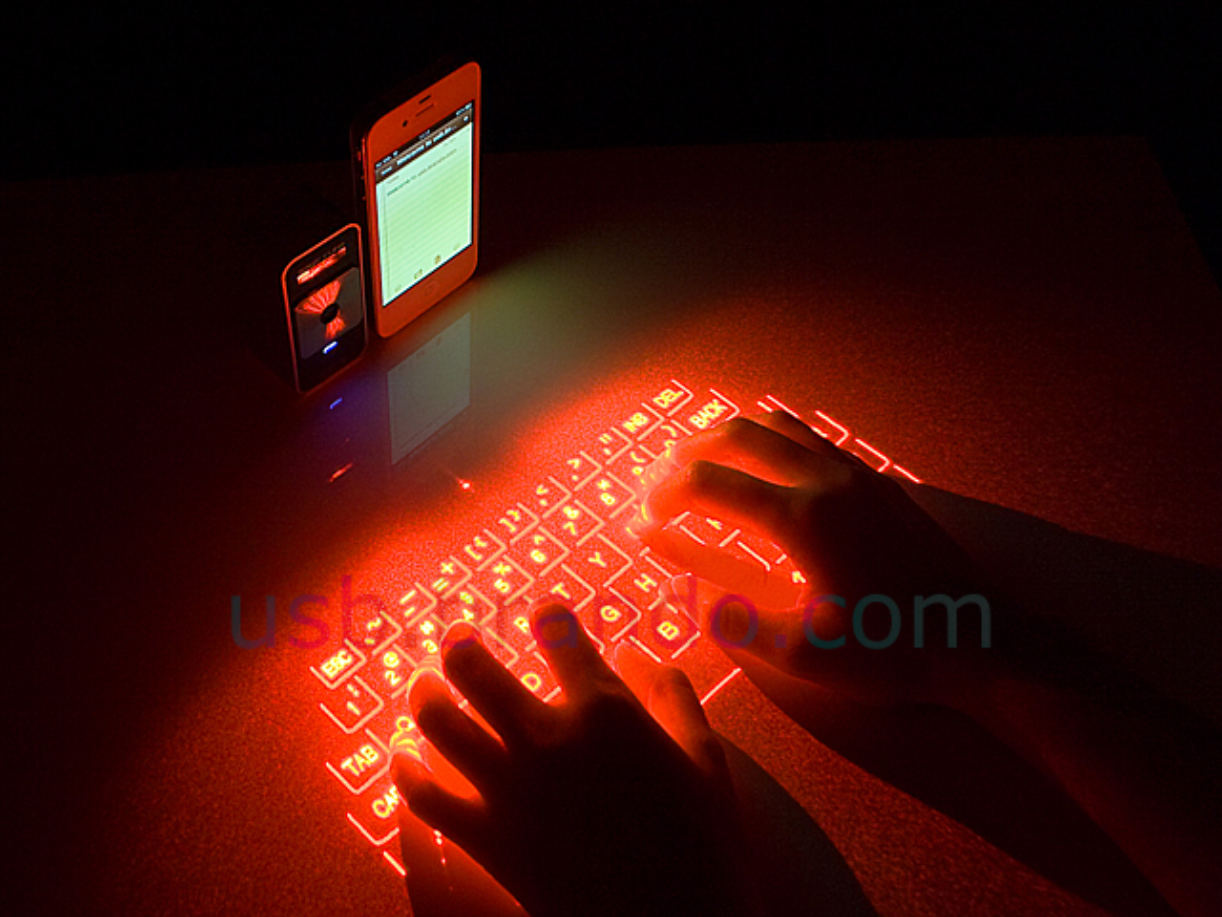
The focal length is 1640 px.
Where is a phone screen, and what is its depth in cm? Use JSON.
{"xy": [426, 201], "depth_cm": 69.2}
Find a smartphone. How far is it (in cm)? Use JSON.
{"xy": [419, 193], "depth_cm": 68.5}
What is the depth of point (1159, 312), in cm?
76.0
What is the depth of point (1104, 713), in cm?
59.5
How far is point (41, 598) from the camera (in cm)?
62.9
